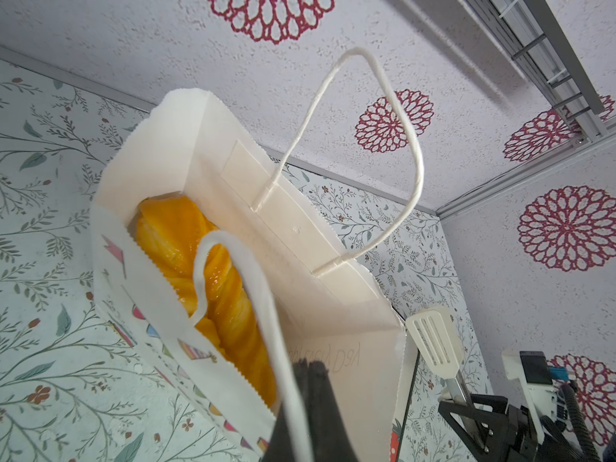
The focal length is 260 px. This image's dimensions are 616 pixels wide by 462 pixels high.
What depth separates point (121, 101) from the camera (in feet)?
1.40

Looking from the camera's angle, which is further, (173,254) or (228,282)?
(228,282)

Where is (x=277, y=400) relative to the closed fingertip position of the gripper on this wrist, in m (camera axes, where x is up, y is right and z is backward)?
(-0.097, -0.028, -0.146)

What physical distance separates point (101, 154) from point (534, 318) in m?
1.02

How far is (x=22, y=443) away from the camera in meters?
0.25

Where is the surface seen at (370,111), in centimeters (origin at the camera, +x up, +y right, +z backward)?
(23.6, 13.0, -54.1)

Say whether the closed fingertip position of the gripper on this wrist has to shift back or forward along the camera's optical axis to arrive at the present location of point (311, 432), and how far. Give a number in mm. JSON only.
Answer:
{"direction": "back", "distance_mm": 28}

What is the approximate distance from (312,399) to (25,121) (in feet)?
1.63

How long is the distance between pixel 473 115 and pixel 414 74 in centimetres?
20.1

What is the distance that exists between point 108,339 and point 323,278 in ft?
0.90

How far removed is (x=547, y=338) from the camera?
2.205ft

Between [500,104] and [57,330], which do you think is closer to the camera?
[57,330]

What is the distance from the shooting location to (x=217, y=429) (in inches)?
13.18

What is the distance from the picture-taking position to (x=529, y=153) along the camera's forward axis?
0.71m

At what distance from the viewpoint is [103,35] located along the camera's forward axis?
0.37 m

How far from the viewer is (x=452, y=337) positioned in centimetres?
38.3

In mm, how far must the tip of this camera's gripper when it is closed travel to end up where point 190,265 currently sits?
172

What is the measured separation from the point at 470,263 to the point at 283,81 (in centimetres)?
78.2

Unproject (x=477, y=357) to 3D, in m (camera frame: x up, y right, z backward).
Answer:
(-0.327, 0.467, -0.711)

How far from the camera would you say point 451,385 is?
37.3 cm

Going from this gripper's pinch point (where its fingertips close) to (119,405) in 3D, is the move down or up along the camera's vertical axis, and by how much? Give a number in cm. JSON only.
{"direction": "down", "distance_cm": 13.4}

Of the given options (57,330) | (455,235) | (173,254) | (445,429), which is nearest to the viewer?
(173,254)

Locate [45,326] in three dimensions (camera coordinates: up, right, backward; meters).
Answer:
(-0.098, -0.288, -0.283)

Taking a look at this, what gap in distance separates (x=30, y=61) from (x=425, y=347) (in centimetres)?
70.5

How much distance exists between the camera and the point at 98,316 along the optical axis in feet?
1.01

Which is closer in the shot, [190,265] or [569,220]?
[190,265]

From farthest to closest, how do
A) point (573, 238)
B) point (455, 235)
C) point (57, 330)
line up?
1. point (455, 235)
2. point (573, 238)
3. point (57, 330)
